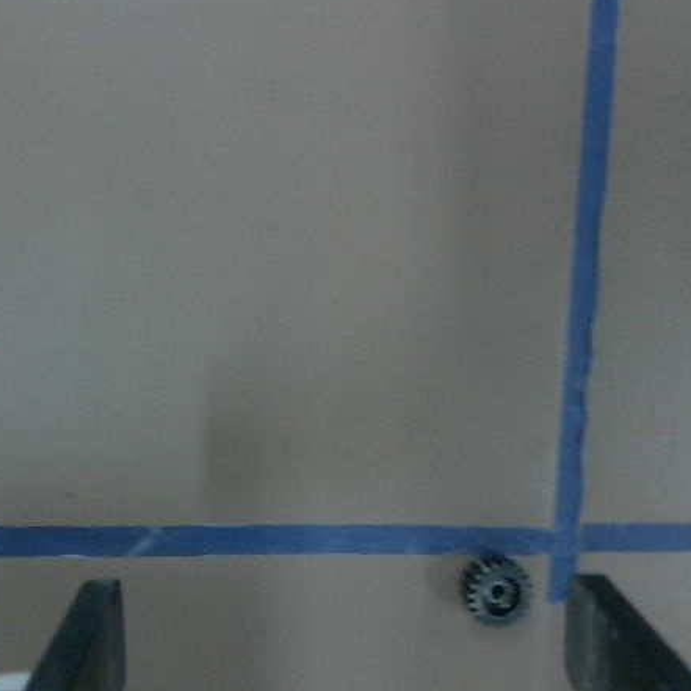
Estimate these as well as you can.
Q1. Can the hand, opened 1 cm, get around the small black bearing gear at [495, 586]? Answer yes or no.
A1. No.

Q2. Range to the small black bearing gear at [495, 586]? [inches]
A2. Roughly 9.9 in.

